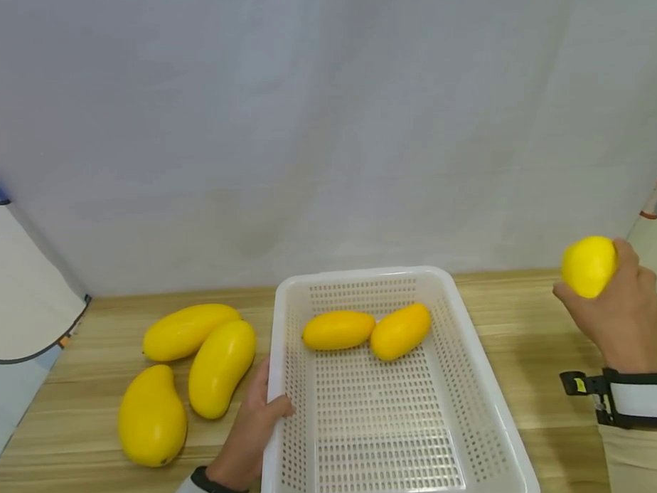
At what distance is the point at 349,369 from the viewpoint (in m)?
0.552

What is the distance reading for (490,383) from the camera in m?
0.424

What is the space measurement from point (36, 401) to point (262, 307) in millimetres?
377

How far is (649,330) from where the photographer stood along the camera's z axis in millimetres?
374

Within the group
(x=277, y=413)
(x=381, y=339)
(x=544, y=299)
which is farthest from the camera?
(x=544, y=299)

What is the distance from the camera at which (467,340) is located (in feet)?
1.542

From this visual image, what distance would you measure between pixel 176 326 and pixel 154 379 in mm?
90

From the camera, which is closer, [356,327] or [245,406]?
[245,406]

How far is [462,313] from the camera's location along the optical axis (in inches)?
19.58

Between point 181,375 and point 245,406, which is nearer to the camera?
point 245,406

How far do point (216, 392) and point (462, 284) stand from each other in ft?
1.531

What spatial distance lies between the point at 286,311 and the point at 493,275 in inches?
15.92

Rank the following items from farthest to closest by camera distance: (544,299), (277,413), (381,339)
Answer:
(544,299), (381,339), (277,413)

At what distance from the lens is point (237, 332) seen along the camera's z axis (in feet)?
1.832

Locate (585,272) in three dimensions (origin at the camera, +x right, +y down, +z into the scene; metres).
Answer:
(0.316, 0.036, 0.447)

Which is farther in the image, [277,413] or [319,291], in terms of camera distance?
[319,291]

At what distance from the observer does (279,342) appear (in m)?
0.483

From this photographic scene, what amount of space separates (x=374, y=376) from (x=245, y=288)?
29.1 centimetres

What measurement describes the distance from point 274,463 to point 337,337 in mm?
219

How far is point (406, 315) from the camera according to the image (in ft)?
1.871

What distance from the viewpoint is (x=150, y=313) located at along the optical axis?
0.670m

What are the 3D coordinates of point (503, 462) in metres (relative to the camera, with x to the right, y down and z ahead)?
(0.184, 0.252, 0.380)

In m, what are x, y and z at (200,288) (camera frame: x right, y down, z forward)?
(-0.239, 0.087, 0.676)
